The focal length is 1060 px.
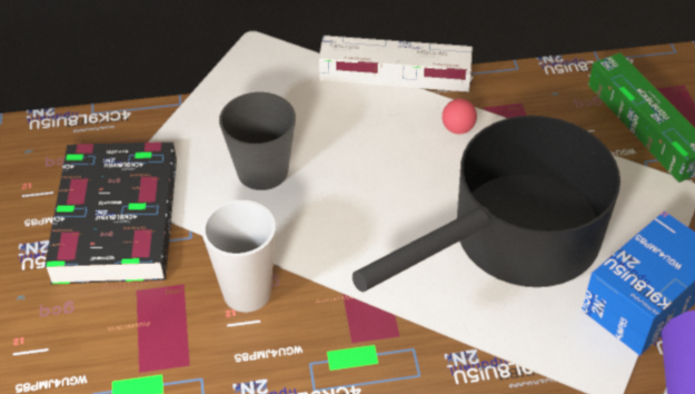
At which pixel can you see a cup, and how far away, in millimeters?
(240, 236), 1110 millimeters

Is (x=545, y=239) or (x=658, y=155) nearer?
(x=545, y=239)

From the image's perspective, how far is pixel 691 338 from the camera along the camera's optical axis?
0.85 m

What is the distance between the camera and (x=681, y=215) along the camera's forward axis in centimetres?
120.1

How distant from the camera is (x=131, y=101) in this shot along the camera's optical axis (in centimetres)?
133.2

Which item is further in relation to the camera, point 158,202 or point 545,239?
point 158,202

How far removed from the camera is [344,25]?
105.41 inches

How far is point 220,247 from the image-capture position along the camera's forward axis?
43.40 inches

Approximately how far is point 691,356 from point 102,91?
192.1cm

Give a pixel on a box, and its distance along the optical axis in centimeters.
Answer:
[395,63], 131.8 centimeters

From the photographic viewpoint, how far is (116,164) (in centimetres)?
121.7

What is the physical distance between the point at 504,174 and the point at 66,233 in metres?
0.50

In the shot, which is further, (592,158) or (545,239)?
(592,158)

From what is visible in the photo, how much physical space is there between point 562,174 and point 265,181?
0.34 meters

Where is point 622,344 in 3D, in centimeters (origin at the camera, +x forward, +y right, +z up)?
(108.6, 28.4, -15.3)

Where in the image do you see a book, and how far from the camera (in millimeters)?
(112, 214), 1168 millimeters

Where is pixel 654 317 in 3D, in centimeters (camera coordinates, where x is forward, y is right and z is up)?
(102.7, 30.1, -11.8)

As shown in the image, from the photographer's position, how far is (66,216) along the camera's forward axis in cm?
116.6

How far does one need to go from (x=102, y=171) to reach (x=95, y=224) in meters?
0.08

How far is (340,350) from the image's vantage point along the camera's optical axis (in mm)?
1088
